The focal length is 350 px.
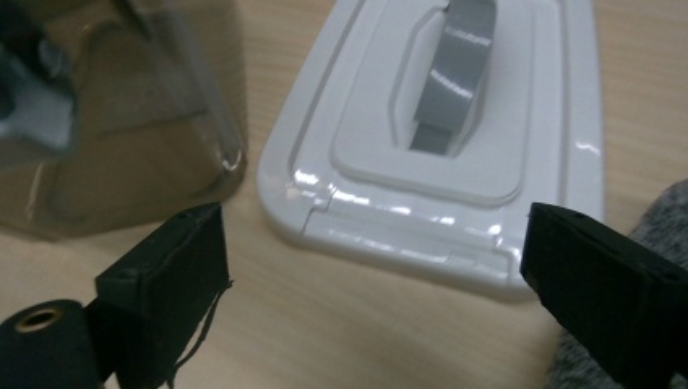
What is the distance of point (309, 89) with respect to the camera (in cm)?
21.4

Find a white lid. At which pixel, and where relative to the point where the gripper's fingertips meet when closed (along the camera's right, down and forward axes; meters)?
[438,154], offset (0.041, -0.027, 0.072)

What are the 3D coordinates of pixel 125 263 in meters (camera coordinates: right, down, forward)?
(-0.040, 0.013, 0.064)

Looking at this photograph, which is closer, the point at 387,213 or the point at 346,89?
the point at 387,213

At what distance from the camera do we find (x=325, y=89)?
21.5 cm

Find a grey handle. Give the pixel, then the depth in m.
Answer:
(460,65), 0.177 m

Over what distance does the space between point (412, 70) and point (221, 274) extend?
0.592 feet

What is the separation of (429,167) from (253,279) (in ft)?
0.33

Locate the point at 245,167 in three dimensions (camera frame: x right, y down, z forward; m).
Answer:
(-0.055, -0.015, 0.200)

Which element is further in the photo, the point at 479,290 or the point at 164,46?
the point at 164,46

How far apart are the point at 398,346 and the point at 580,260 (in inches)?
3.68

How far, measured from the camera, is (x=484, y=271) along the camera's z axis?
0.15 metres

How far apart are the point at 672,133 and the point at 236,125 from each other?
24.3cm

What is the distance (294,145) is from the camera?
19.1cm

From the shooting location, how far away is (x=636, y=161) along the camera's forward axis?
0.593 ft

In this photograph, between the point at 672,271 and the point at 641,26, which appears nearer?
the point at 672,271

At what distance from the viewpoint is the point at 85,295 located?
0.17 m

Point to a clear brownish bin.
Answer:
[122, 122]

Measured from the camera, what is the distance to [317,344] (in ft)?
0.50

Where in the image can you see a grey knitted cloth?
[649,219]

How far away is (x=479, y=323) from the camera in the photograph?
0.15 meters
